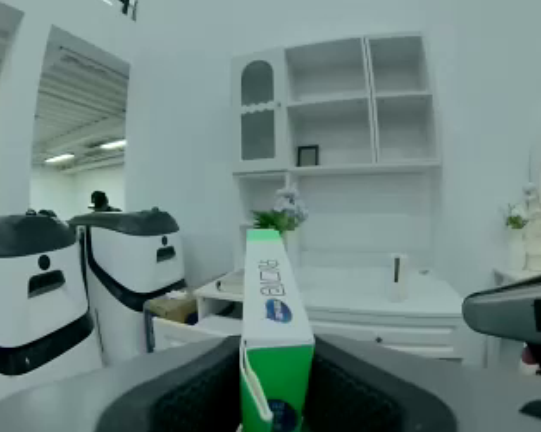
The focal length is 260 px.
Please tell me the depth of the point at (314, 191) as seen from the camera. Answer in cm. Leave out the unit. 144.3
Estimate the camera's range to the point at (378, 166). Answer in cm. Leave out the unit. 110.3
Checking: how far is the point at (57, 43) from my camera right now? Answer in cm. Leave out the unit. 134.3
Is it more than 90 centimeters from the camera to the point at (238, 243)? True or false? true
